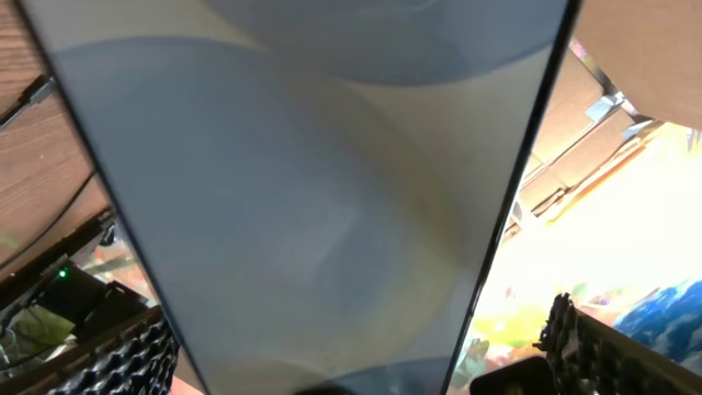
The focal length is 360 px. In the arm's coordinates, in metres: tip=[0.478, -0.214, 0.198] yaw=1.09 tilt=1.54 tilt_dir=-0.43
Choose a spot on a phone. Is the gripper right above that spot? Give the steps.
Phone: pixel (308, 130)
Where the gripper would land: (348, 324)
Gap right in the picture ≈ 0.039 m (measured in the arm's xy plane; from this camera angle, the point appears left of the landing spot)
Gap up in the picture ≈ 0.014 m
Picture right, in the arm's axes = (cos(yaw), sin(yaw)) = (cos(1.09), sin(1.09)) = (0.462, 0.887)
Picture up, in the arm's axes = (-sin(yaw), cos(yaw)) = (-0.887, 0.462)
Move = gap right × picture right + gap up × picture up = 0.039 × (0.462, 0.887) + 0.014 × (-0.887, 0.462) = (0.006, 0.041) m
Target = tip + move = (0.478, -0.214) + (0.006, 0.041) = (0.484, -0.173) m
Distance to move = √(0.006² + 0.041²) = 0.041 m
Lined up (within 0.02 m)? 0.041 ≥ 0.02, so no
